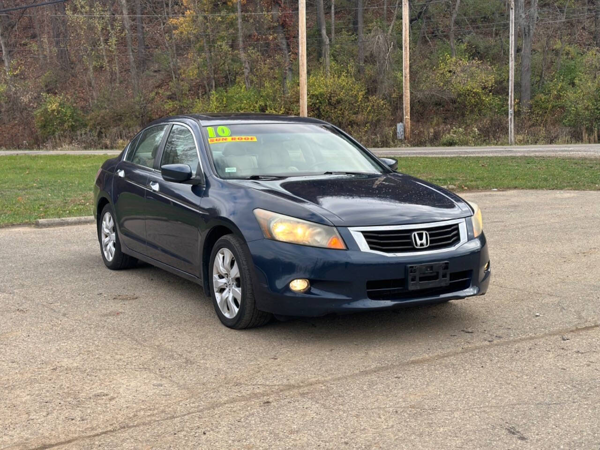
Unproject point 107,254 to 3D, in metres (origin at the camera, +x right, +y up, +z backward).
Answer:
(-2.07, -0.32, -8.12)

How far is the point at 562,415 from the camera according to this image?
386 cm

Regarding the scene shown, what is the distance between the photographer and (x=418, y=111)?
47.4 m

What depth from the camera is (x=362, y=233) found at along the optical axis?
5129mm

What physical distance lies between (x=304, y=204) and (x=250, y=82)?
46016 mm

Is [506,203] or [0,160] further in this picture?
[0,160]

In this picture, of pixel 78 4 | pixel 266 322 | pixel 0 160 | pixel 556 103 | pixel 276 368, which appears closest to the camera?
pixel 276 368

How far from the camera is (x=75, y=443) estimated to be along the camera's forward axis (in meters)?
3.63

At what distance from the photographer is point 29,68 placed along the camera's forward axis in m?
60.8

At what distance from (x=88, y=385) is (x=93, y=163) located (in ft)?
74.9

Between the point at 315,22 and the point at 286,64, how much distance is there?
7.92 metres

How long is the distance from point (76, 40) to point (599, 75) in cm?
3810

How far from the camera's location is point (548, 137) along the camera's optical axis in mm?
37594

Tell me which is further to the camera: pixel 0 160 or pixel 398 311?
pixel 0 160

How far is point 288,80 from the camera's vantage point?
4738cm

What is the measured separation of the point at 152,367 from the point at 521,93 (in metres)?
46.4

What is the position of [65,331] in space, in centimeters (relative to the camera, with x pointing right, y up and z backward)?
(-176, -79, -566)

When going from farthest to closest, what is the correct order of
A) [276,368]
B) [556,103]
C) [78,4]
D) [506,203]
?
[78,4] > [556,103] > [506,203] > [276,368]

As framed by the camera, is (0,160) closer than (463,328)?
No

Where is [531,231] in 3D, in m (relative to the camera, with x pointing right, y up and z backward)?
(3.04, -0.08, -9.95)

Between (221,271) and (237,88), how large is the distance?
44445 mm

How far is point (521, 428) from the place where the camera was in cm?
371

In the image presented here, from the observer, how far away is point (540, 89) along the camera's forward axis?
159ft
